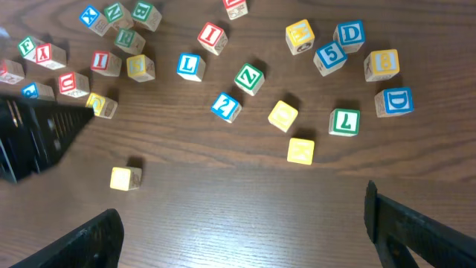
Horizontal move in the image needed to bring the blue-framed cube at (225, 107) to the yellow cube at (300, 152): right.
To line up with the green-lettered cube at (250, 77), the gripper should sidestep right.
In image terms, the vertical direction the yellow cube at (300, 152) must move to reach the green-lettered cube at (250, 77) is up.
